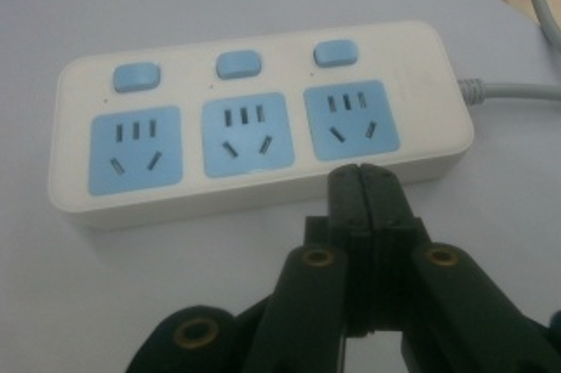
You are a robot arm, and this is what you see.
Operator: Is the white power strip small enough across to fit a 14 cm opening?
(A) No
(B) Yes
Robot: (B)
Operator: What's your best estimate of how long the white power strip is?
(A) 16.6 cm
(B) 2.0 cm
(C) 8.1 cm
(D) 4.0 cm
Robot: (A)
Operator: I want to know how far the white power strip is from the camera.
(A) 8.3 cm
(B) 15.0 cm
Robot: (B)
